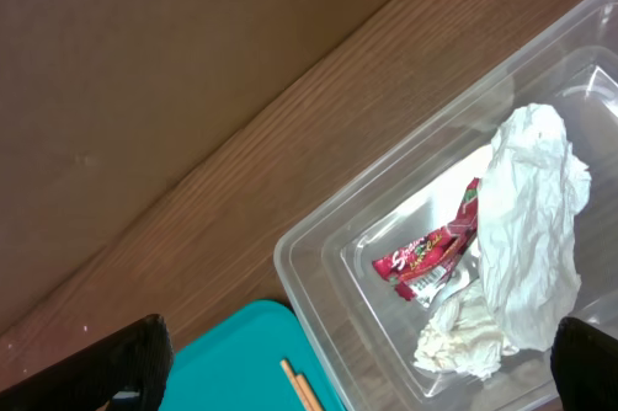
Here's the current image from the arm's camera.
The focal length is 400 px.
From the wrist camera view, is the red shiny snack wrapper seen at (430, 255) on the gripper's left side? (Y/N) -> N
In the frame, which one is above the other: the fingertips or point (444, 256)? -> point (444, 256)
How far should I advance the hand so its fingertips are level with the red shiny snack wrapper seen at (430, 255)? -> 8.1 in
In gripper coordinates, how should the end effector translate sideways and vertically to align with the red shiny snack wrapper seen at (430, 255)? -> 2.2 in to the right, then 4.5 in down
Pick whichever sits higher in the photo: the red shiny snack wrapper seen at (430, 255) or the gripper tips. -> the red shiny snack wrapper seen at (430, 255)
